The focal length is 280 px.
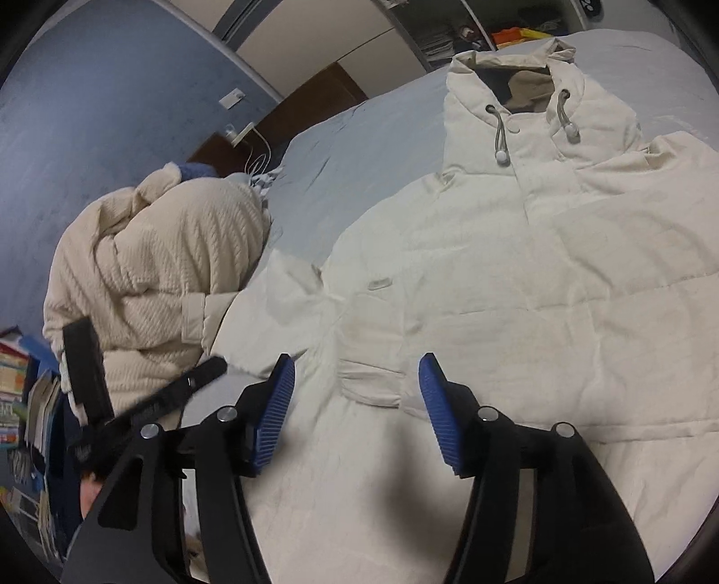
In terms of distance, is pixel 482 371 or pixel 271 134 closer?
pixel 482 371

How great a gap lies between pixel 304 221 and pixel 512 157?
477mm

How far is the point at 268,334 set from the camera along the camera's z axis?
38.1cm

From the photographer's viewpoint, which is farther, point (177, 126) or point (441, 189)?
point (177, 126)

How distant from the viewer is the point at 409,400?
0.214 meters

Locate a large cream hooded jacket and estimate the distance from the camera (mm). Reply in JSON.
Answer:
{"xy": [517, 279], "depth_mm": 208}

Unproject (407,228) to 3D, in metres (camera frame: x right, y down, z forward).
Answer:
(0.055, -0.073, 0.306)

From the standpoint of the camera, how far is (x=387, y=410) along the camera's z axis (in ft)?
0.718

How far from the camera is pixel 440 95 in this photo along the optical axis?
1.747ft

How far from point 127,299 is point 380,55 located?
1494 millimetres

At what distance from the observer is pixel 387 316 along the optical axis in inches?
10.71

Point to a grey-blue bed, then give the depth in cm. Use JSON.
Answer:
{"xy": [373, 148], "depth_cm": 58.4}

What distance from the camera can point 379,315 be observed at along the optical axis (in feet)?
0.910

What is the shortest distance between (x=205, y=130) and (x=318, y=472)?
5.441ft

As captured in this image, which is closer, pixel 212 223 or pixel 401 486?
pixel 401 486

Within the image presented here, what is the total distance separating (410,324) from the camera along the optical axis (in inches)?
9.95

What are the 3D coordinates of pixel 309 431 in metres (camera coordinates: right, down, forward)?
(-0.047, 0.129, 0.235)

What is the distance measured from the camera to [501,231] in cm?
23.5

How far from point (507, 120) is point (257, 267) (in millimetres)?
634
